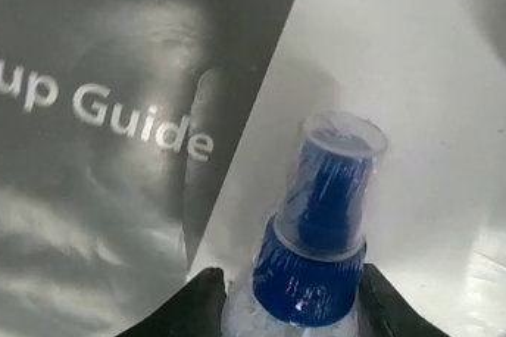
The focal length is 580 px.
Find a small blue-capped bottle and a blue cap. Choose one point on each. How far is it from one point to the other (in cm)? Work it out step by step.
Small blue-capped bottle: pixel (290, 320), depth ≈ 12.3 cm
Blue cap: pixel (306, 271), depth ≈ 11.7 cm
Gap across the image ≈ 1.1 cm
Depth gap = 12.3 - 11.7 = 0.6 cm
Distance = √(gap across the image² + depth gap²) = √(1.1² + 0.6²) = 1.3 cm
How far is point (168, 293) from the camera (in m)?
0.164
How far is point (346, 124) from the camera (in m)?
0.121
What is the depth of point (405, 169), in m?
0.137
